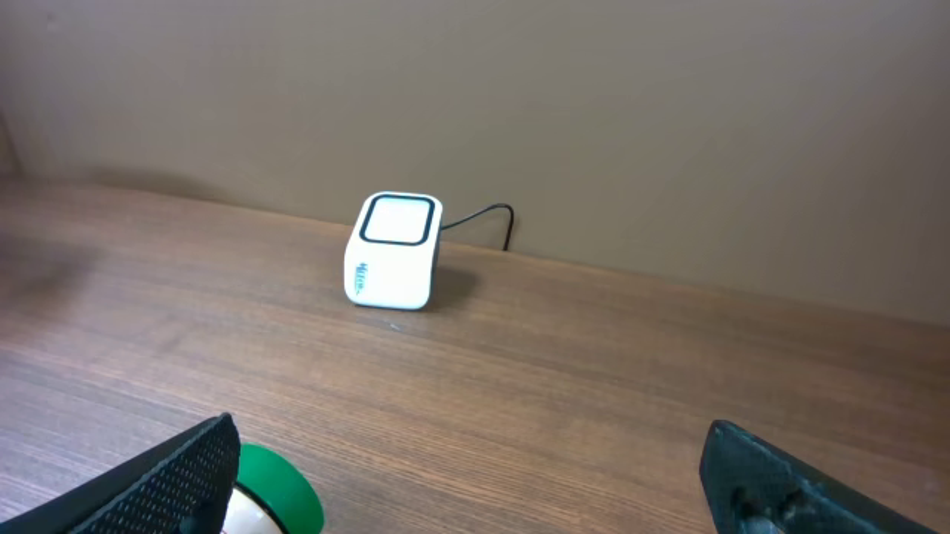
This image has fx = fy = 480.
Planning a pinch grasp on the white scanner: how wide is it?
3.6 in.
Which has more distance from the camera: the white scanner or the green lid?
The white scanner.
